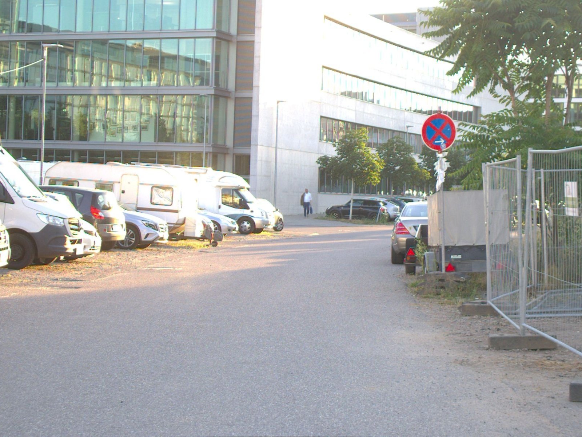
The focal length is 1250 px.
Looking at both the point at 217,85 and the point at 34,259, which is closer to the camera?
the point at 34,259

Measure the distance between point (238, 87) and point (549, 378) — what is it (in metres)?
67.5

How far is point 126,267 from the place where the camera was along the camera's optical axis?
25.8 m

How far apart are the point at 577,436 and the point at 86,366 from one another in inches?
176

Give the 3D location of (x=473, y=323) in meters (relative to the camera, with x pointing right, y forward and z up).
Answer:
(2.24, 15.36, -1.28)

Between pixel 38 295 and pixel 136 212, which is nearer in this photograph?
pixel 38 295

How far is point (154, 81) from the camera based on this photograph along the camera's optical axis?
77.7 m

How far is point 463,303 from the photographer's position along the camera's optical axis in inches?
720

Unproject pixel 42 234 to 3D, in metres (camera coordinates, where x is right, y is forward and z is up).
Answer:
(-4.80, 24.06, -0.31)

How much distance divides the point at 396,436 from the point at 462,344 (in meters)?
5.28

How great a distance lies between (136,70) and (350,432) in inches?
2812

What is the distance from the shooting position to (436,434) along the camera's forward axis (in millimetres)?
8176

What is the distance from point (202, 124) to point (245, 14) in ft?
24.6

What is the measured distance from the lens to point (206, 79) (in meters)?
76.2

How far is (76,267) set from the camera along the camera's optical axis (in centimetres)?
2495

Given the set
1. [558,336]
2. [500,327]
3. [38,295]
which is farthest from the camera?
[38,295]

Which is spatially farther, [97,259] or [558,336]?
[97,259]

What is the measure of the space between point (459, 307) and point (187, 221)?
22063mm

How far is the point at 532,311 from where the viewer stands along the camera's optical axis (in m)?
15.9

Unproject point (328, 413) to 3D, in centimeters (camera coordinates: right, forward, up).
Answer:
(27, 887, -138)

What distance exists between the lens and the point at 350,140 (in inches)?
2962

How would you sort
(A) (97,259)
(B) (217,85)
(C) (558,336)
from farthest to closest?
(B) (217,85) → (A) (97,259) → (C) (558,336)

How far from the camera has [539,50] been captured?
21598mm
